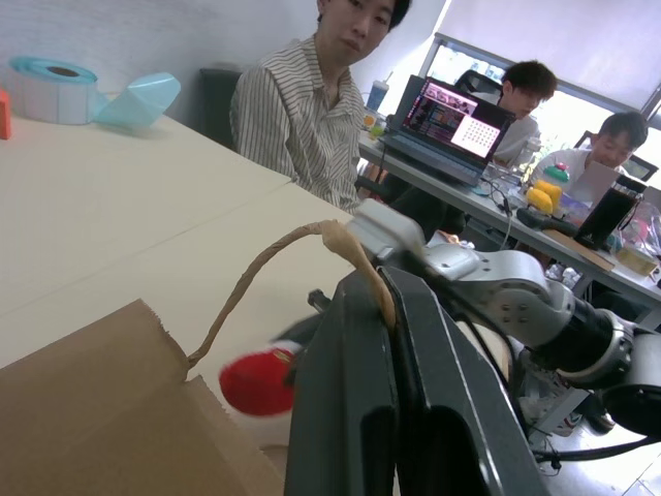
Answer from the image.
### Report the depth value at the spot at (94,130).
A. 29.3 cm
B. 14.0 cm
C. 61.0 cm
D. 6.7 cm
C. 61.0 cm

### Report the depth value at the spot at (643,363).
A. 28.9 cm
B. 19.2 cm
A. 28.9 cm

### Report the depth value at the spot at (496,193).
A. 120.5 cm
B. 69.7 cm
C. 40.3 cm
A. 120.5 cm

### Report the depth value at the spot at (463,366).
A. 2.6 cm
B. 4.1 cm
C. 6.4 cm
C. 6.4 cm

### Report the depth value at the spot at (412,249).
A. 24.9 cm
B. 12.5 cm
A. 24.9 cm

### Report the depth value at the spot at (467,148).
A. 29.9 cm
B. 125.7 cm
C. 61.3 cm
B. 125.7 cm

